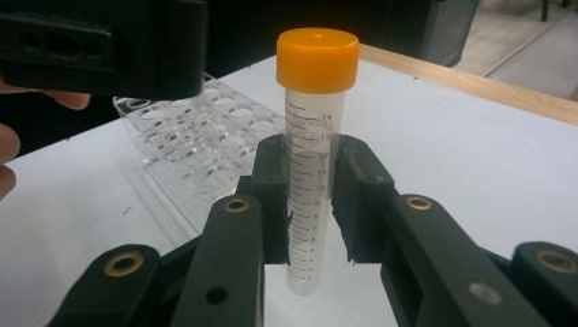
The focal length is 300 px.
Could you estimate how far the point at x=124, y=226 is from the camera (cm)? Answer: The depth is 22.9 centimeters.
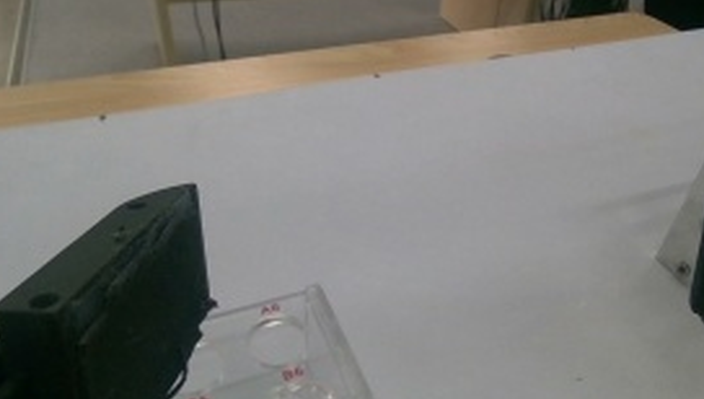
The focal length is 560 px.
Could you estimate how far the point at x=508, y=335 is from the camera (cm)? Answer: The depth is 25.2 centimeters.
